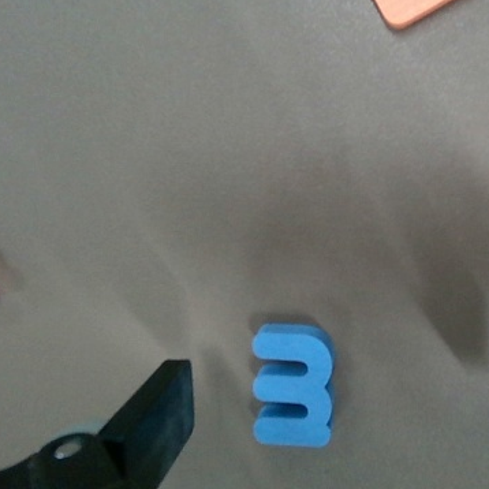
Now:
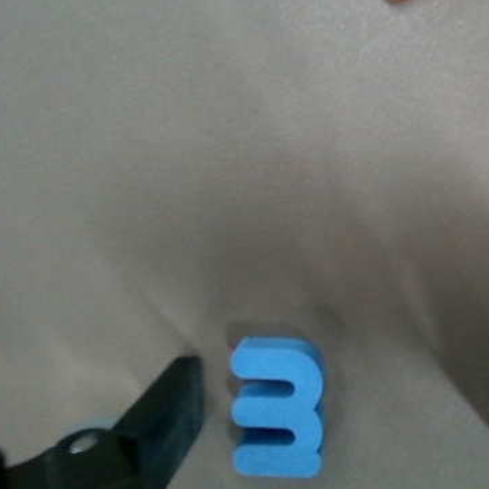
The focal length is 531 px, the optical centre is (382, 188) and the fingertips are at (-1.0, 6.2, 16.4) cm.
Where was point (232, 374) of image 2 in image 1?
[254, 356]
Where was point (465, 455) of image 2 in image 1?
[458, 431]
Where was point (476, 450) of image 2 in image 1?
[468, 426]
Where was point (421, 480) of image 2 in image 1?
[419, 453]
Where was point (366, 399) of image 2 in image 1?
[371, 379]
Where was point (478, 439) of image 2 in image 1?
[471, 417]
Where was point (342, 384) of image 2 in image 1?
[349, 365]
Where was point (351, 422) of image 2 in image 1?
[358, 399]
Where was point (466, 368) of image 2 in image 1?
[463, 353]
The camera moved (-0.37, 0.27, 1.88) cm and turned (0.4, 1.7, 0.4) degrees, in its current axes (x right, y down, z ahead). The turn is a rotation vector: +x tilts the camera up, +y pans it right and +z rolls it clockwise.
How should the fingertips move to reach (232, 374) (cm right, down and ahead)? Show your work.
Match in image 1: (254, 356)
Lens distortion: small
Without the rotation = (254, 356) rotated by (-0.4, -1.7, -0.4) degrees = (238, 362)
Disparity in y = 362 - 374 = -12 px
Pixels from centre = 362 - 188 = 174 px
Depth = (focal length × move down - pixels from centre × move ahead) / disparity = (531 × 0.27 - 174 × 1.88) / (-12) = (143.37 - 327.12) / (-12) = -183.75 / (-12) = 15.3 cm
Right of the camera = (x - centre x) × depth / focal length = (232 - 382) × 15.3 / 531 = -4.3 cm
Down from the camera = (y - centre y) × depth / focal length = (374 - 188) × 15.3 / 531 = 5.4 cm
From the fingertips = (right, down, depth) - fingertips = (-4.3, 5.4, 15.3) - (-1.0, 6.2, 16.4) = (-3.3, -0.8, -1.1) cm
Would closing now pinch that exact spot? maybe
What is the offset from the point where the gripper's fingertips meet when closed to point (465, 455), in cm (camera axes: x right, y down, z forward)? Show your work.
Match in image 1: (458, 431)
Lens distortion: small
Without the rotation = (458, 431) rotated by (-0.4, -1.7, -0.4) degrees = (444, 434)
Disparity in x = 444 - 465 = -21 px
Pixels from centre = 444 - 382 = 62 px
Depth = (focal length × move right - pixels from centre × move ahead) / disparity = (531 × (-0.37) - 62 × 1.88) / (-21) = (-196.47 - 116.56) / (-21) = -313.03 / (-21) = 14.9 cm
Right of the camera = (x - centre x) × depth / focal length = (465 - 382) × 14.9 / 531 = 2.3 cm
Down from the camera = (y - centre y) × depth / focal length = (455 - 188) × 14.9 / 531 = 7.5 cm
From the fingertips = (right, down, depth) - fingertips = (2.3, 7.5, 14.9) - (-1.0, 6.2, 16.4) = (3.3, 1.3, -1.5) cm
Would closing now pinch that exact spot? maybe
